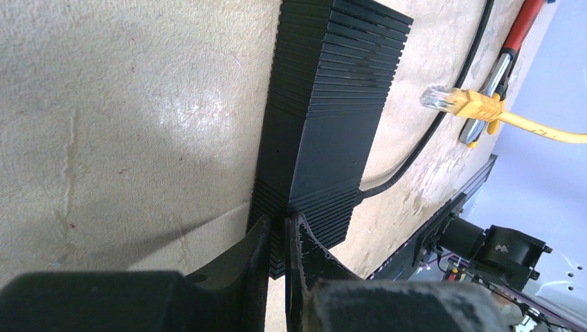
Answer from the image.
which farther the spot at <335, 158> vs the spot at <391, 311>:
The spot at <335, 158>
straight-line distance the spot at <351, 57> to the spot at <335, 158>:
5.0 cm
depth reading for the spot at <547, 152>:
63.6 cm
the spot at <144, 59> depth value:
9.6 cm
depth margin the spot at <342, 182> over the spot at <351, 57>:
3.8 cm
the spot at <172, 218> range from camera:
12.9 cm
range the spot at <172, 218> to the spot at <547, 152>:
78.3 cm
